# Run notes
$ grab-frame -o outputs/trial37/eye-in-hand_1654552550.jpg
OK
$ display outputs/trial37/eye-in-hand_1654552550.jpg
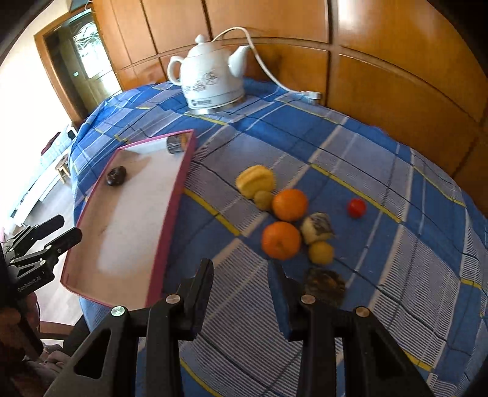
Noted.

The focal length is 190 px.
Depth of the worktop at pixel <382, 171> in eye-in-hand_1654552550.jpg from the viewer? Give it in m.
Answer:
It's 0.246 m away.
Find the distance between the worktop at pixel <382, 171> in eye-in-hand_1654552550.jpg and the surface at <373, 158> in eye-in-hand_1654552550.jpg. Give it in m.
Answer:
0.031 m
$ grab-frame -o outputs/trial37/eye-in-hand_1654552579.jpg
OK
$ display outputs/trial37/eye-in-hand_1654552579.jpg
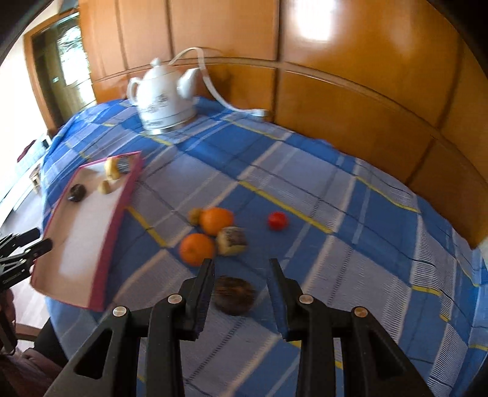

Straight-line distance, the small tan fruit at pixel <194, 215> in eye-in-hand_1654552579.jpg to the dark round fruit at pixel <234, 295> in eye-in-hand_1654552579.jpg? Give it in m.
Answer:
Around 0.119 m.
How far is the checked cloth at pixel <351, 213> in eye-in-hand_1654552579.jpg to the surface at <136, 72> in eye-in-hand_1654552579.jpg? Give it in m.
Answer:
Somewhere around 0.958 m.
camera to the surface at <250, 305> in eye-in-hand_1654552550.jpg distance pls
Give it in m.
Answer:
0.175 m or so.
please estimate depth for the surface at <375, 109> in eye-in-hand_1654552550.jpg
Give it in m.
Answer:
Depth: 0.294 m.
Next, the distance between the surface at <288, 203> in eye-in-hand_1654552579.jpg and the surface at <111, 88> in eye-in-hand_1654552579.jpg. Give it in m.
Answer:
It's about 1.249 m.
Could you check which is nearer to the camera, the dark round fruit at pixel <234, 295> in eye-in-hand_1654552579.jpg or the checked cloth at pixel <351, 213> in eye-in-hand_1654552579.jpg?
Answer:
The dark round fruit, by the look of it.
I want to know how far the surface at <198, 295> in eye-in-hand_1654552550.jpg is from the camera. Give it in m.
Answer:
Depth: 0.081 m.
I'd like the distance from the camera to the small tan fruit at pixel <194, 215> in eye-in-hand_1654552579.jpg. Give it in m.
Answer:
Roughly 0.248 m from the viewpoint.
